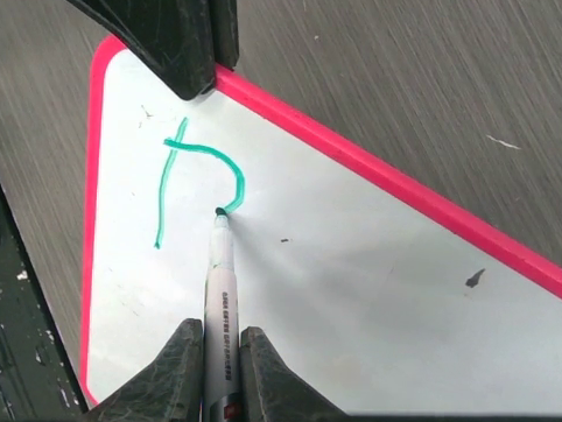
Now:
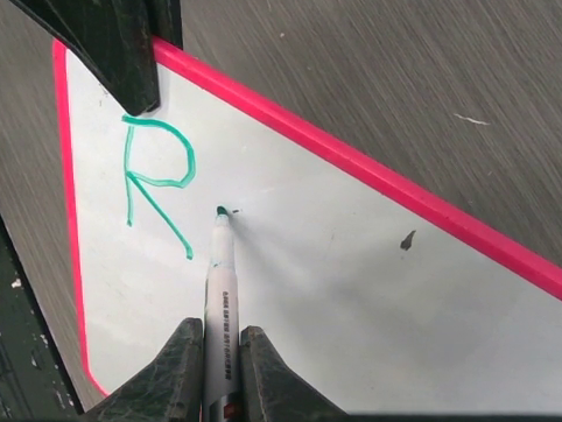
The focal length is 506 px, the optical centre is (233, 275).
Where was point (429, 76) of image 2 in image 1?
[464, 94]
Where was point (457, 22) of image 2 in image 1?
[497, 41]
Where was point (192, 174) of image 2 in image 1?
moved
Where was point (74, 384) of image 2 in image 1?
[79, 382]
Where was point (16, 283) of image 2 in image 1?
[22, 275]
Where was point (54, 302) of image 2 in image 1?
[62, 297]
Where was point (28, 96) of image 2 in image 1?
[42, 78]
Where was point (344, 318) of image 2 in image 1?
[411, 373]
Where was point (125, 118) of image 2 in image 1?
moved
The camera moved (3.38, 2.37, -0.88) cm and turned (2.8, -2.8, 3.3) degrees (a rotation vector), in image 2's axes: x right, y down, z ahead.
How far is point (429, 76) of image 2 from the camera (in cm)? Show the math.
Same point in image 1: (464, 94)
Lens distortion: small
Corrected for the turn = (464, 94) rotated by (-2.8, 2.8, -3.3) degrees = (480, 104)
Disparity in x = 480 - 429 = 51 px
Pixels from centre = 480 - 233 = 247 px
Depth = (focal length * move right - pixels from centre * move ahead) / disparity = (506 * 3.38 - 247 * (-0.88)) / 51 = (1710.28 - (-217.36)) / 51 = 1927.64 / 51 = 37.8 cm
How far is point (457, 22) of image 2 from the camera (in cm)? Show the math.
Same point in image 1: (497, 41)
Lens distortion: small
Corrected for the turn = (497, 41) rotated by (-2.8, 2.8, -3.3) degrees = (510, 49)
Disparity in x = 510 - 457 = 53 px
Pixels from centre = 510 - 233 = 277 px
Depth = (focal length * move right - pixels from centre * move ahead) / disparity = (506 * 3.38 - 277 * (-0.88)) / 53 = (1710.28 - (-243.76)) / 53 = 1954.04 / 53 = 36.9 cm
